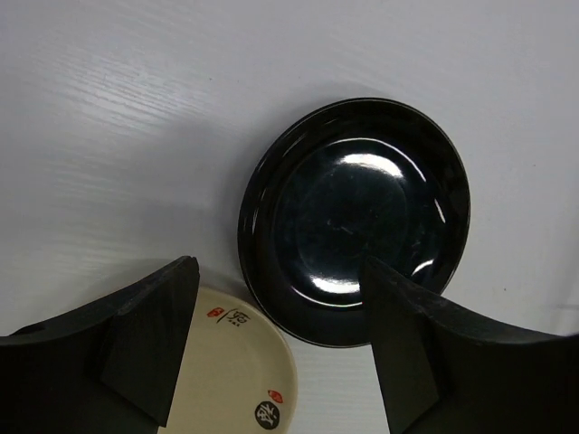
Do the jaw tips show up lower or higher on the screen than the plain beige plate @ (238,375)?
higher

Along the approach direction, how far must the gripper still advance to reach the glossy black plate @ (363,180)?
6.9 centimeters

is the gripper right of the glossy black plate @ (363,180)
no

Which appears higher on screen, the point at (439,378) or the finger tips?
the finger tips

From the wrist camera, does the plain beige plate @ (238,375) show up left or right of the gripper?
left

